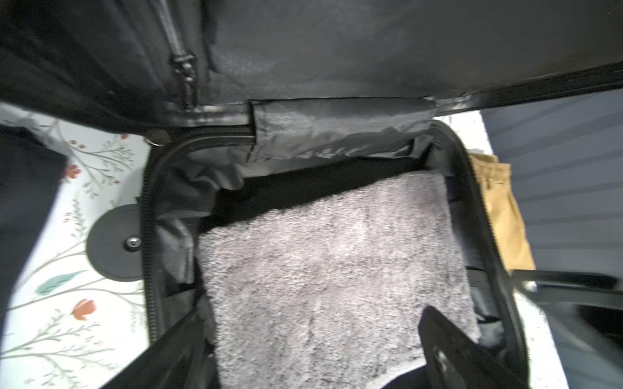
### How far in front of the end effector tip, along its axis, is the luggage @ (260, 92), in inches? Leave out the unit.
4.2

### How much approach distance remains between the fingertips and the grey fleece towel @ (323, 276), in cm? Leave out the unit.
9.7

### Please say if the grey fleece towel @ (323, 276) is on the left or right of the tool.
right

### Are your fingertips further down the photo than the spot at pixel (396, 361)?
no

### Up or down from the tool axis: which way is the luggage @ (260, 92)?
up

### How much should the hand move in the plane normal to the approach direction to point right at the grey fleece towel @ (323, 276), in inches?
0.5 right, 3.0 down

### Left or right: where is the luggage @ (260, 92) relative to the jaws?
left

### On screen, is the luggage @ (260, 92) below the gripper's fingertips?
no

